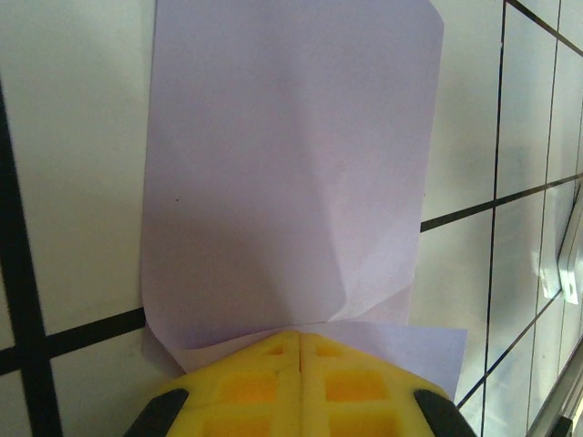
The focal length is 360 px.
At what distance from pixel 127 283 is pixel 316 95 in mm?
64

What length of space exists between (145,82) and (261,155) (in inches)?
1.14

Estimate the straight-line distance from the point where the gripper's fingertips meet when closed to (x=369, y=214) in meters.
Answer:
0.05

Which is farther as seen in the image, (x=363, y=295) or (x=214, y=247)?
(x=363, y=295)

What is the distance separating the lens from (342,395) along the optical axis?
7.2 centimetres

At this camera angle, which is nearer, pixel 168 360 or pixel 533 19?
pixel 168 360

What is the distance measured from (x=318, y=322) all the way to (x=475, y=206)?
11.1 centimetres

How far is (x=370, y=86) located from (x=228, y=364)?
0.09 m

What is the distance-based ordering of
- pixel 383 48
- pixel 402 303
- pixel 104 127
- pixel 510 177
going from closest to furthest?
1. pixel 104 127
2. pixel 383 48
3. pixel 402 303
4. pixel 510 177

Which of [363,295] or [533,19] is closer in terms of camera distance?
[363,295]

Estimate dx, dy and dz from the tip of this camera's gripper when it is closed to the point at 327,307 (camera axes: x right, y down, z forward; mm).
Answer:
(10, -9, 11)

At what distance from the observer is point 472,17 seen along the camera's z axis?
149 mm

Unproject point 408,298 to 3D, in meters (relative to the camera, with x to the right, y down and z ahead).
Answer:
(0.045, 0.029, 0.136)

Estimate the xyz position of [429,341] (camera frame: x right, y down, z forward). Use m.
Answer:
(0.049, 0.042, 0.125)

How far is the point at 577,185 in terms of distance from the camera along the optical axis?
326 millimetres

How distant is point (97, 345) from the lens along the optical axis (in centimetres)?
6.4

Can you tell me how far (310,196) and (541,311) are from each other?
280 mm

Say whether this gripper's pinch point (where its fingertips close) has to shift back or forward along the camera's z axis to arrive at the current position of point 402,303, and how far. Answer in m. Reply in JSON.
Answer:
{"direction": "forward", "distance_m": 0.040}

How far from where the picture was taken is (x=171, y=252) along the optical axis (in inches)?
2.81

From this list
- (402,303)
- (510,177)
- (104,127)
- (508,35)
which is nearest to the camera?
(104,127)

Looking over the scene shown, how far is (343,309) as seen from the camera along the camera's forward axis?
0.11 m

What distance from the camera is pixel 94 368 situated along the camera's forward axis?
6.4 centimetres

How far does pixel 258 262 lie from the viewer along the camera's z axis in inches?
3.40

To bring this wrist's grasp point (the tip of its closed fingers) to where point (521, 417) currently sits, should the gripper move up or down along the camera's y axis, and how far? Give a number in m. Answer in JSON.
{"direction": "down", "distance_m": 0.116}

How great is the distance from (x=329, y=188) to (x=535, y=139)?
195 mm

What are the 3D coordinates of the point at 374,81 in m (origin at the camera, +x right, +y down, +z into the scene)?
(0.026, -0.042, 0.109)

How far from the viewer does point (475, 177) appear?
168 millimetres
